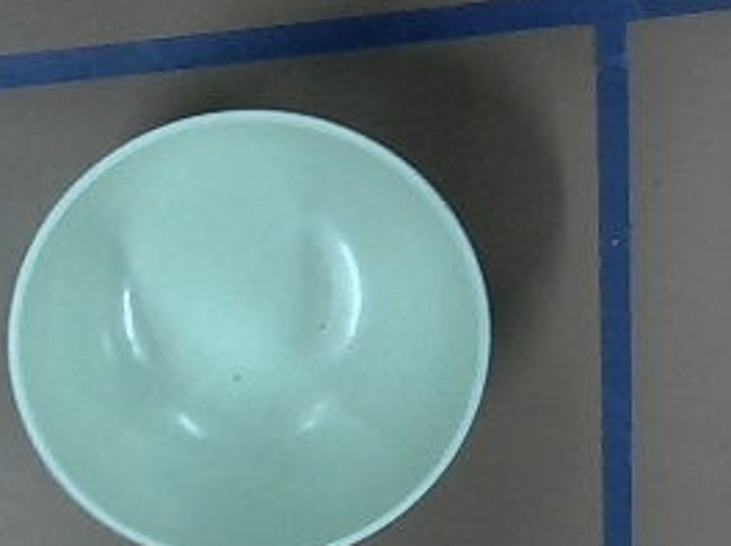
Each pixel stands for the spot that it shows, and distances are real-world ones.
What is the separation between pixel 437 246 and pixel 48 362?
117 millimetres

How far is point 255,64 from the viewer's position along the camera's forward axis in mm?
390

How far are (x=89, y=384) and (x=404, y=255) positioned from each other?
10.3 cm

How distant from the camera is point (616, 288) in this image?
1.385ft

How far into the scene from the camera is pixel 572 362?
0.43 meters

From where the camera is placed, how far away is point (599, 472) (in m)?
0.44

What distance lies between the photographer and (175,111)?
392 millimetres

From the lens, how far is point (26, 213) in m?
0.40

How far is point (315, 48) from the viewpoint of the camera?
0.39 metres

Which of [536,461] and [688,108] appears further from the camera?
[536,461]

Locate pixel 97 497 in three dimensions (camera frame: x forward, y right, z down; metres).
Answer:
(0.369, -0.078, 0.066)

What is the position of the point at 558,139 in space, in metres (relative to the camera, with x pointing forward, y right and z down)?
(0.406, 0.059, -0.041)

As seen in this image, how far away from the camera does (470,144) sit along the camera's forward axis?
0.40 meters

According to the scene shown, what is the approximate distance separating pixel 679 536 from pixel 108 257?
0.22 meters

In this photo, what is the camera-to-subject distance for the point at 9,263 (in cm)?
40.0

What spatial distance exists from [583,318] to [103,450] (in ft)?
0.52

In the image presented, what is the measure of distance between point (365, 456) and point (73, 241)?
111mm

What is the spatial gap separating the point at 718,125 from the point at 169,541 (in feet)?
0.69

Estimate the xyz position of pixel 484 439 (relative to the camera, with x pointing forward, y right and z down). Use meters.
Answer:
(0.433, 0.039, 0.056)
